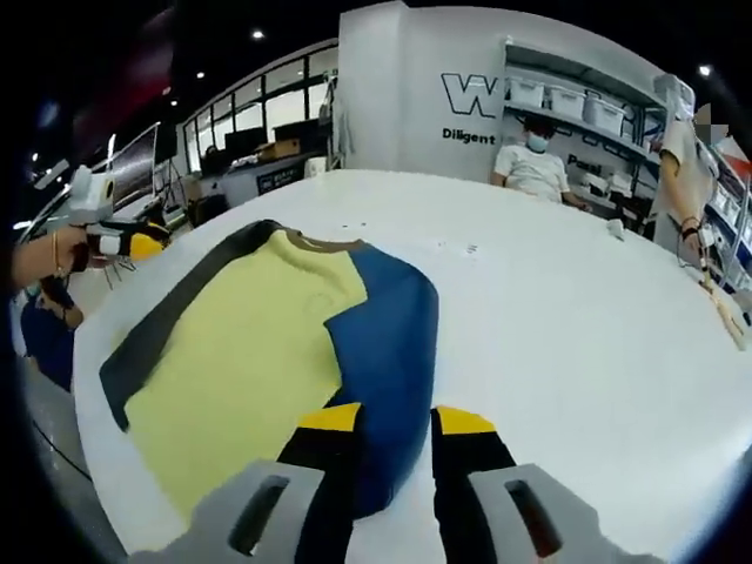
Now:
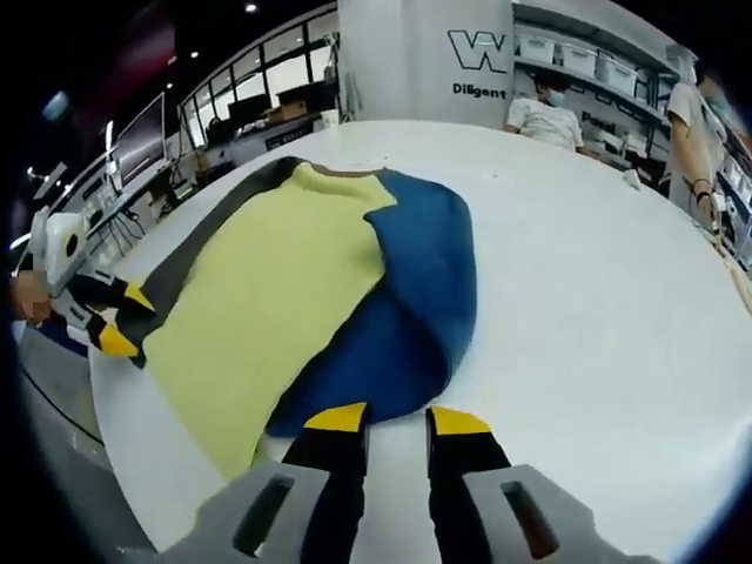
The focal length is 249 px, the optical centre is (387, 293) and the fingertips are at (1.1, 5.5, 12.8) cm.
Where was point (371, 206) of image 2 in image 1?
[339, 295]
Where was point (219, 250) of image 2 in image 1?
[195, 318]
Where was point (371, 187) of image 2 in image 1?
[343, 267]
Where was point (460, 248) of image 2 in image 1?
[419, 353]
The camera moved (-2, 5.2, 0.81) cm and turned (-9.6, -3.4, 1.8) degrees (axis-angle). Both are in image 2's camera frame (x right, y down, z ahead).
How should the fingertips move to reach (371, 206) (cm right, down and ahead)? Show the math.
In image 1: (339, 295)
Lens distortion: too large to triangulate
Depth by eye ~ 28.6 cm
Right of the camera ~ -1.9 cm
Down from the camera ~ -10.5 cm
From the fingertips = (right, down, depth) - fingertips = (-1.9, -10.5, 28.6) - (1.1, 5.5, 12.8) = (-3.0, -16.0, 15.8) cm
Between the fingers? no
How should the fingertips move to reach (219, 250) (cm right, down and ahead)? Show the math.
In image 1: (195, 318)
Lens distortion: too large to triangulate
Depth by eye ~ 24.6 cm
Right of the camera ~ -20.2 cm
Down from the camera ~ -5.1 cm
From the fingertips = (right, down, depth) - fingertips = (-20.2, -5.1, 24.6) - (1.1, 5.5, 12.8) = (-21.3, -10.6, 11.8) cm
Between the fingers? no
